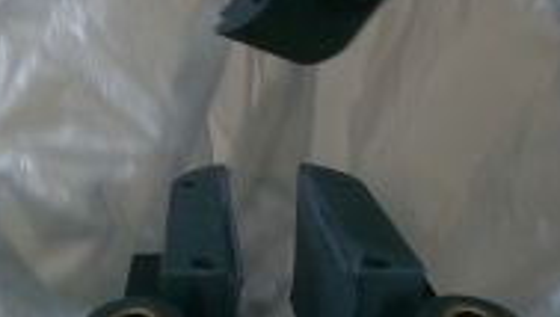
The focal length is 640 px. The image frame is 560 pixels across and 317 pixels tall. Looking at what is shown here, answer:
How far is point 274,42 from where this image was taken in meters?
0.118

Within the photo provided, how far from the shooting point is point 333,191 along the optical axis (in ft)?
0.326

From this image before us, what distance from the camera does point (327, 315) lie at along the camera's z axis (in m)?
0.087

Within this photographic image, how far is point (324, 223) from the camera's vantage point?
0.091 metres
